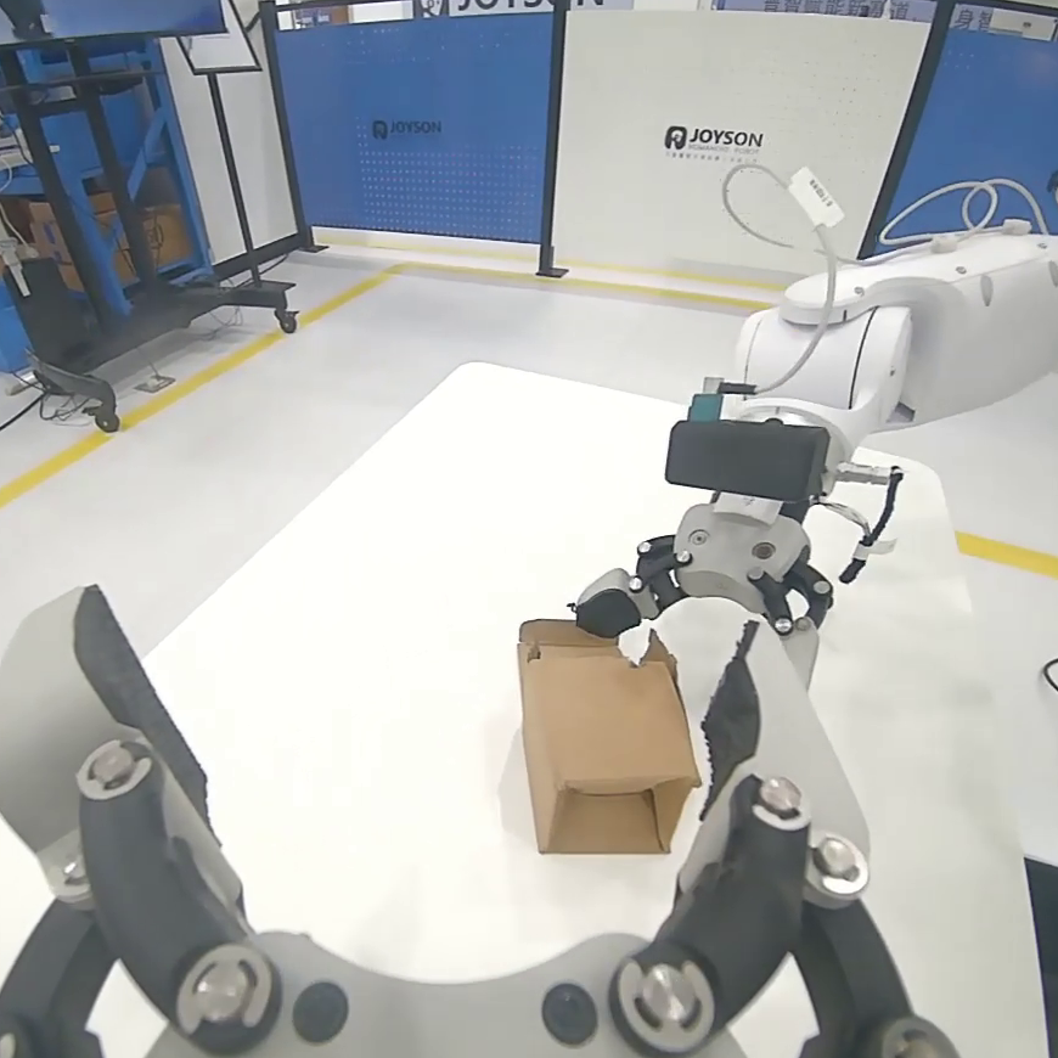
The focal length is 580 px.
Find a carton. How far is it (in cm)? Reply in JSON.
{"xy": [602, 731], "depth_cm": 30.4}
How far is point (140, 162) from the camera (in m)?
2.347
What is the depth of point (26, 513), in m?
1.614
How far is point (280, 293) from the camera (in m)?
2.470
